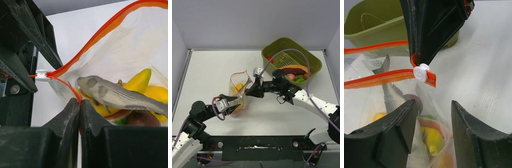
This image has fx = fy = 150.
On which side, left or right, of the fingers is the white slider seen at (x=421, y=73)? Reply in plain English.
Aligning the TCP with the white slider seen at (x=421, y=73) requires a shift to the left.

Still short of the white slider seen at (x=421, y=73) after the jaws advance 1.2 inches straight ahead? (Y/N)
N

